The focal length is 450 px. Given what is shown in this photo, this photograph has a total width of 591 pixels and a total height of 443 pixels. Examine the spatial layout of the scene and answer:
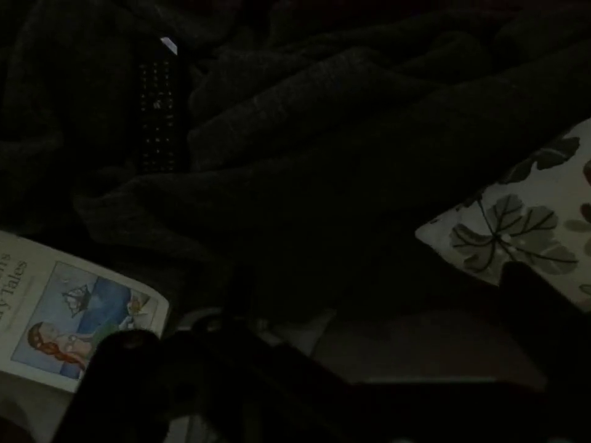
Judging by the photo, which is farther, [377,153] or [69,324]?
[377,153]

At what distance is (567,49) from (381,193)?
0.793ft

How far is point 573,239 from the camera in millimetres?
441

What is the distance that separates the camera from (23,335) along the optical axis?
1.435 feet

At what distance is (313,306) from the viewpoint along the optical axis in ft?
1.967

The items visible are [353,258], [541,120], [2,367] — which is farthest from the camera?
[353,258]

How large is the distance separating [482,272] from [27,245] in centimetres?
48.8

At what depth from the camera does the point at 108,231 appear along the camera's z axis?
17.54 inches

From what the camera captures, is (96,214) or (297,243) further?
(297,243)

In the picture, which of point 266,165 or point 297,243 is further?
point 297,243

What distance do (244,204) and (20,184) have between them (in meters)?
0.215

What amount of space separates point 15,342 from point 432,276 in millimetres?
473

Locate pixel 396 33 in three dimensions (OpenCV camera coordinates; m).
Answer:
(0.110, -0.206, 0.496)

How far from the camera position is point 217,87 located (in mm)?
466

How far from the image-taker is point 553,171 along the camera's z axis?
460 millimetres

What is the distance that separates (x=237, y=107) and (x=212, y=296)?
0.682 feet

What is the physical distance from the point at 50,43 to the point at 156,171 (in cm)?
15.6

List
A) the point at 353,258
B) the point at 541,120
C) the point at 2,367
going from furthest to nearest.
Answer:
the point at 353,258, the point at 541,120, the point at 2,367

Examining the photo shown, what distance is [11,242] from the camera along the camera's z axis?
0.448 meters

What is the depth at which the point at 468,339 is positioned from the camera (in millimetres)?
597

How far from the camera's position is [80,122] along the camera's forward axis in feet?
1.548

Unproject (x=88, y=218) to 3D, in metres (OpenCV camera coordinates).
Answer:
(-0.200, -0.003, 0.437)

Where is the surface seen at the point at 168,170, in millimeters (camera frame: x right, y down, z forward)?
(-139, -56, 493)
